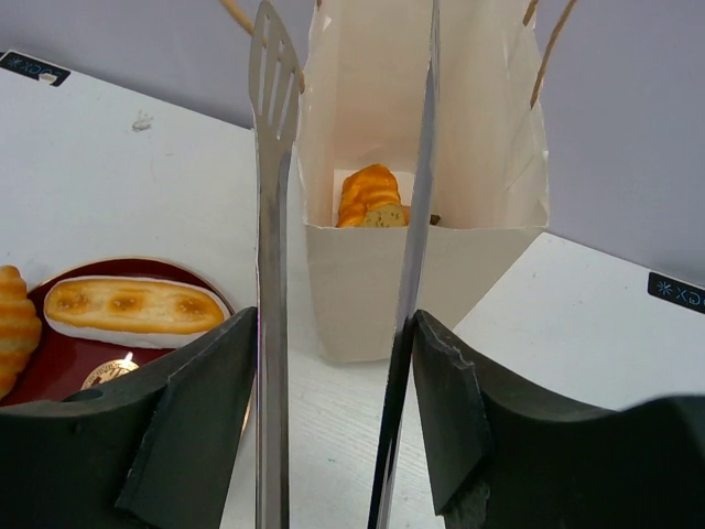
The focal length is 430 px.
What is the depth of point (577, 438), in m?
0.04
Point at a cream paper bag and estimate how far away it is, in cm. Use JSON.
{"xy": [368, 52], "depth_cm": 41.8}
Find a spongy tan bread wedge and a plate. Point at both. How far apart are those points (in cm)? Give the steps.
Spongy tan bread wedge: pixel (145, 313), depth ≈ 45.0 cm
Plate: pixel (64, 366), depth ≈ 46.8 cm
Difference across the image ≈ 11.6 cm
Depth difference = 46.8 - 45.0 = 1.8 cm
Straight-line distance = √(difference across the image² + depth difference²) = √(11.6² + 1.8²) = 11.7 cm
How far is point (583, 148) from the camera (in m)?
0.44
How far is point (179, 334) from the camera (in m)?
0.45
